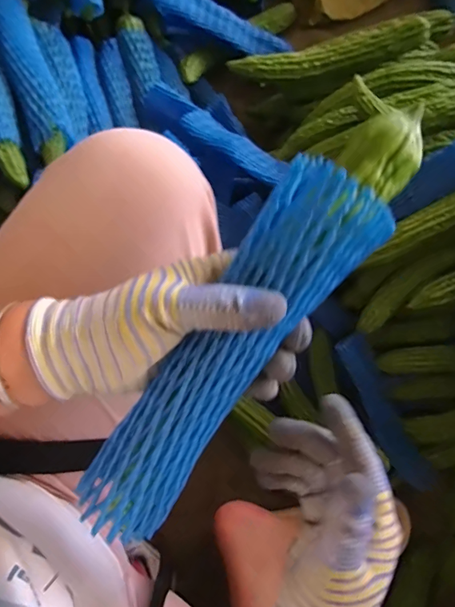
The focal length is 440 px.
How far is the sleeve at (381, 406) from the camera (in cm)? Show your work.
Opposite edges: (343, 339), (423, 490)
Real size ~ 23.6 cm
Size in the image = sqrt((423 - 343)**2 + (490 - 339)**2) = 171 px
Distance from the camera = focal length * real size / size in the image = 440 * 23.6 / 171 = 60.7 cm
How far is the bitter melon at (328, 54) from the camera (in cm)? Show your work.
Opposite edges: (235, 73), (428, 22)
Real size ~ 29.6 cm
Size in the image = sqrt((428 - 235)**2 + (73 - 22)**2) = 200 px
Distance from the camera = focal length * real size / size in the image = 440 * 29.6 / 200 = 65.1 cm
